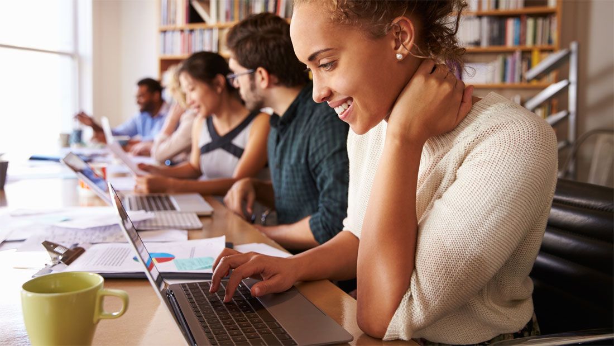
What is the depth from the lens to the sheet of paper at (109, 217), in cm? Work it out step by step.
Edge pixels: (53, 224), (150, 211)
True size across the view ≈ 24.3 cm
Size in pixels = sqrt((150 - 53)^2 + (224 - 211)^2) = 98 px
Focal length ≈ 540 px
Distance = focal length * true size / size in pixels = 540 * 24.3 / 98 = 133.9 cm
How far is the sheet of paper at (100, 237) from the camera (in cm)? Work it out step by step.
Edge pixels: (20, 244), (187, 232)
True size across the view ≈ 38.5 cm
Size in pixels = sqrt((187 - 20)^2 + (244 - 232)^2) = 167 px
Distance = focal length * true size / size in pixels = 540 * 38.5 / 167 = 124.5 cm
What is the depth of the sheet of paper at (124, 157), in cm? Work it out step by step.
Edge pixels: (110, 143), (141, 175)
True size across the view ≈ 18.8 cm
Size in pixels = sqrt((141 - 110)^2 + (175 - 143)^2) = 45 px
Distance = focal length * true size / size in pixels = 540 * 18.8 / 45 = 225.6 cm
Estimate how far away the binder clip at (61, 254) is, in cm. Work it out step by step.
Edge pixels: (41, 244), (85, 250)
True size across the view ≈ 8.5 cm
Size in pixels = sqrt((85 - 41)^2 + (250 - 244)^2) = 44 px
Distance = focal length * true size / size in pixels = 540 * 8.5 / 44 = 104.3 cm
